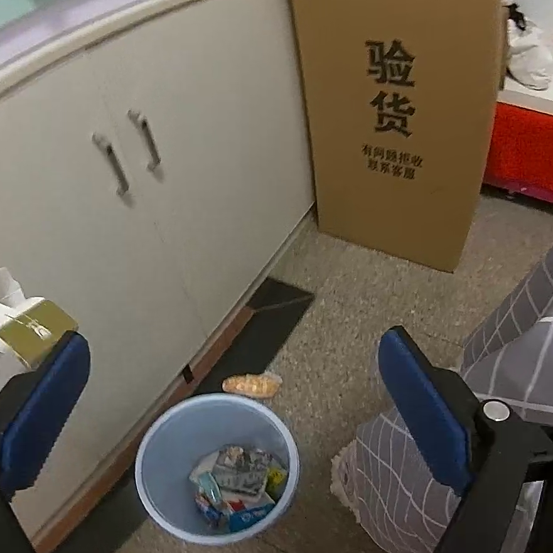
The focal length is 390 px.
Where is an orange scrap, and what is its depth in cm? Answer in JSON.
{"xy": [251, 385], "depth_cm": 82.5}
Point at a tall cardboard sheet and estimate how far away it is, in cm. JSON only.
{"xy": [402, 103], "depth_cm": 74.9}
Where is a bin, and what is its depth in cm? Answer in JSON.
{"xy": [163, 504], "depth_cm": 49.4}
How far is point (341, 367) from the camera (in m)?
0.833
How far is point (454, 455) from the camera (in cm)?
6.0
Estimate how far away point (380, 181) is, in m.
0.918
